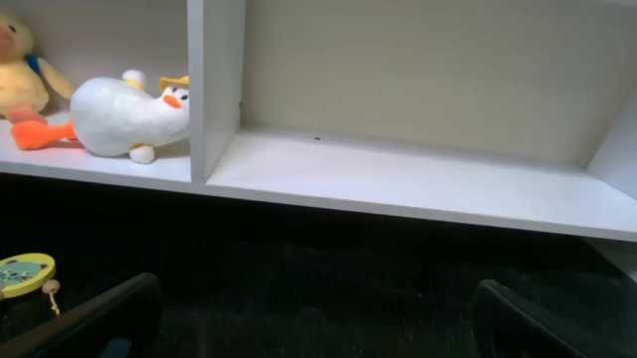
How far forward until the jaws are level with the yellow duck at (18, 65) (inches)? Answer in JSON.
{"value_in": 11.7}
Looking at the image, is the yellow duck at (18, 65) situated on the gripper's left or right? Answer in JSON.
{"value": "left"}
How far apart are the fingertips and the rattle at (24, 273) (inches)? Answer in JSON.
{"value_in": 12.4}
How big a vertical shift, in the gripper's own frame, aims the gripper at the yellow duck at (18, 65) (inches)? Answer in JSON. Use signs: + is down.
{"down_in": -0.7}
